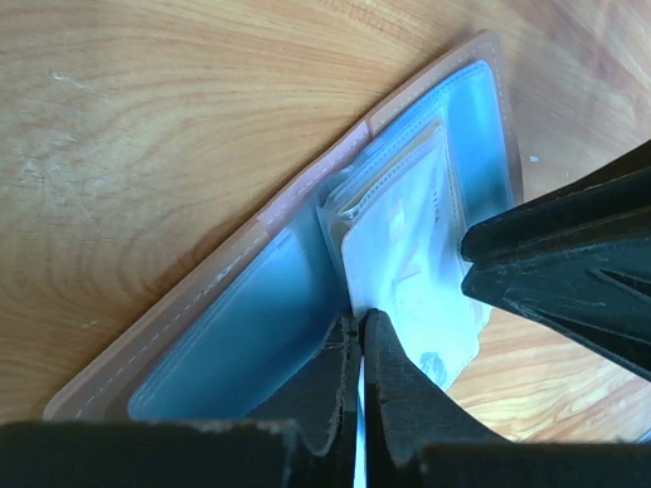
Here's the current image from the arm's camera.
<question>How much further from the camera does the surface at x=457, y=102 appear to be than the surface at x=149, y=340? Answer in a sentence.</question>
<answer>The front-to-back separation from the surface at x=149, y=340 back to the surface at x=457, y=102 is 0.051 metres.</answer>
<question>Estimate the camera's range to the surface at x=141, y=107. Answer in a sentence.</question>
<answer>The depth of the surface at x=141, y=107 is 0.107 metres.</answer>
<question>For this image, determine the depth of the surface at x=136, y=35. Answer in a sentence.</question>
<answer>Looking through the camera, the surface at x=136, y=35 is about 0.103 metres away.</answer>
